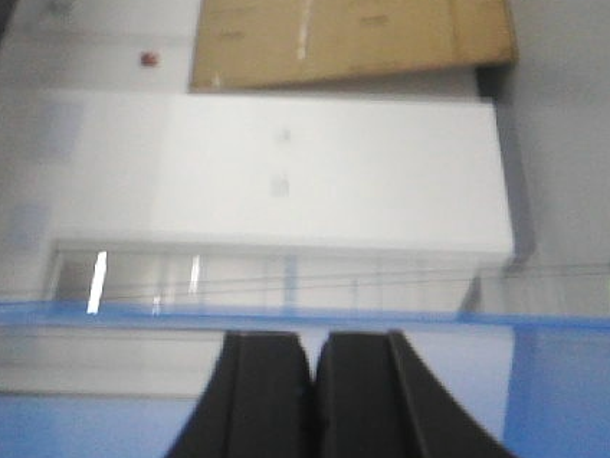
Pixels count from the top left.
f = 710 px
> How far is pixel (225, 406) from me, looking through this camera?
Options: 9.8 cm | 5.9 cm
9.8 cm
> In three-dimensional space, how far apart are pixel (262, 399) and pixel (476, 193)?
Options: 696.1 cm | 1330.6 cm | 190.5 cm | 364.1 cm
364.1 cm
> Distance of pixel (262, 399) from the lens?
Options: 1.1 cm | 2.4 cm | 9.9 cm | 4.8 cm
9.9 cm
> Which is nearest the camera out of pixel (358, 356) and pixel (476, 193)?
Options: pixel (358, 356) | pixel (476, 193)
pixel (358, 356)
